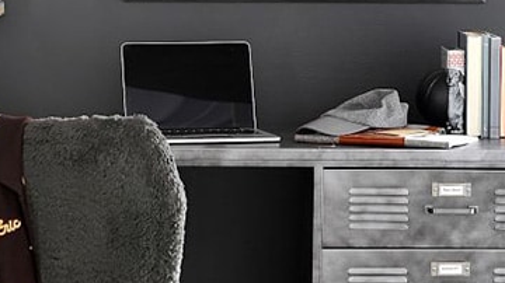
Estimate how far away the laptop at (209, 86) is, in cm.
371.5
